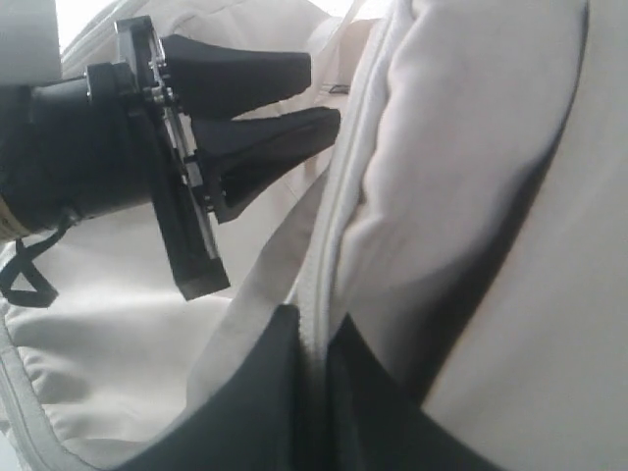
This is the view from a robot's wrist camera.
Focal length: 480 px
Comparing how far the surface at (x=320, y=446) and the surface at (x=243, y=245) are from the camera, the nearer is the surface at (x=320, y=446).
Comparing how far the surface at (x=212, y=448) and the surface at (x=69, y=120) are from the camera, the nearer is the surface at (x=212, y=448).
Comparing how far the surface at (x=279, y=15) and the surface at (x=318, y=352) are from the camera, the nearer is the surface at (x=318, y=352).
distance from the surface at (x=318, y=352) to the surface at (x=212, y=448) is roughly 36 mm
